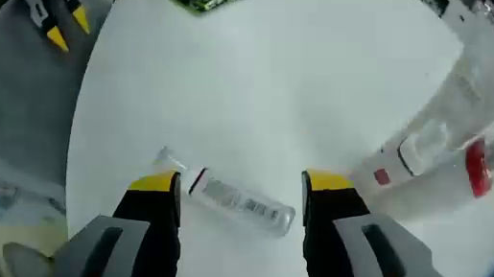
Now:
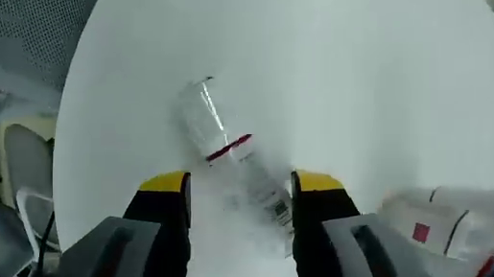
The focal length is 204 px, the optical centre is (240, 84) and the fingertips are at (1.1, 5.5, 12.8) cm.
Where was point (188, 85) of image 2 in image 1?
[157, 154]
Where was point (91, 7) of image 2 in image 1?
[71, 120]
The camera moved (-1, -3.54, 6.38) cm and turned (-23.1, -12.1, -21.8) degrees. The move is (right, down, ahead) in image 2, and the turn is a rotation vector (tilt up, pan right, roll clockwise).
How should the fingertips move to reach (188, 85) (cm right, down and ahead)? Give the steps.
In image 1: (157, 154)
Lens distortion: too large to triangulate
Estimated depth ≈ 13.7 cm
Right of the camera = (x − centre x) × depth / focal length = (188 − 240) × 13.7 / 204 = -3.5 cm
Down from the camera = (y − centre y) × depth / focal length = (85 − 84) × 13.7 / 204 = 0.1 cm
Offset = (right, down, depth) − fingertips = (-3.5, 0.1, 13.7) − (1.1, 5.5, 12.8) = (-4.6, -5.4, 0.9) cm
Between the fingers? no
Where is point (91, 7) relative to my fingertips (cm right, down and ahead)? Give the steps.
In image 1: (71, 120)
Lens distortion: too large to triangulate
Estimated depth ≈ 15.5 cm
Right of the camera ≈ -15.2 cm
Down from the camera ≈ -7.9 cm
Offset = (right, down, depth) − fingertips = (-15.2, -7.9, 15.5) − (1.1, 5.5, 12.8) = (-16.3, -13.4, 2.7) cm
Between the fingers? no
